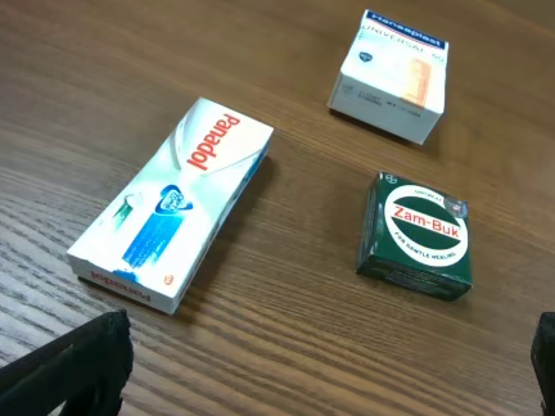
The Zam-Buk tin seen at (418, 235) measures 6 cm across.
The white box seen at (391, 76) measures 8 cm across.
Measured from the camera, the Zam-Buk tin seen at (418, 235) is 24 cm away.
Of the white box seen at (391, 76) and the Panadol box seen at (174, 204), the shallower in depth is the Panadol box.
